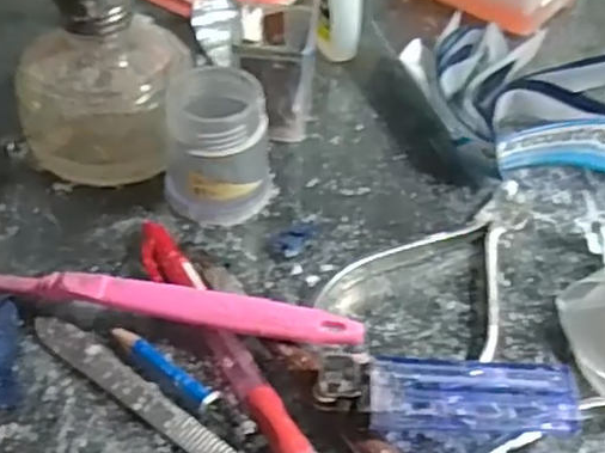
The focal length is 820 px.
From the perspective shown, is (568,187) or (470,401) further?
(568,187)

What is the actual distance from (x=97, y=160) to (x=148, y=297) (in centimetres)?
7.7

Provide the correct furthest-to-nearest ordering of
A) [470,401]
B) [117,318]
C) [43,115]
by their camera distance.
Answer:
[43,115], [117,318], [470,401]

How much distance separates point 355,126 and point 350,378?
0.156 metres

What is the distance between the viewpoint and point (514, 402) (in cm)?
25.8

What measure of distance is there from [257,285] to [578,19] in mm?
257

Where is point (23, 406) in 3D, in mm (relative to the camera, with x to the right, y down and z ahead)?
(-96, 62, 273)

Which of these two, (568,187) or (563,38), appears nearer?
(568,187)

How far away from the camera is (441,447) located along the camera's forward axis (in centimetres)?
27.0

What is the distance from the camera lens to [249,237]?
0.333 metres

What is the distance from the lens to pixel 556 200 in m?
0.354

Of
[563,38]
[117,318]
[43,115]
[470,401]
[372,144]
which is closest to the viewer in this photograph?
[470,401]

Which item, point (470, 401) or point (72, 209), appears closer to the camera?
point (470, 401)

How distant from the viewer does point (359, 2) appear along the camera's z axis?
40.2cm

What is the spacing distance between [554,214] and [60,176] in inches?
8.25

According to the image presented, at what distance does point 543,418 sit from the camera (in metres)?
0.257

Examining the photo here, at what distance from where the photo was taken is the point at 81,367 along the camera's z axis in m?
0.283

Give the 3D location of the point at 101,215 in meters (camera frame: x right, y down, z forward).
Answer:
(-0.085, -0.005, 0.339)

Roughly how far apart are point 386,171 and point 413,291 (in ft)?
0.225

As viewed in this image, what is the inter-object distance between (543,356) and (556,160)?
0.106 metres

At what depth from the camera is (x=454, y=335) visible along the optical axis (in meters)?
0.302

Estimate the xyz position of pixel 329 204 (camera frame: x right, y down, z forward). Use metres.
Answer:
(0.011, -0.009, 0.348)

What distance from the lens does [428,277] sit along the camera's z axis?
322 millimetres
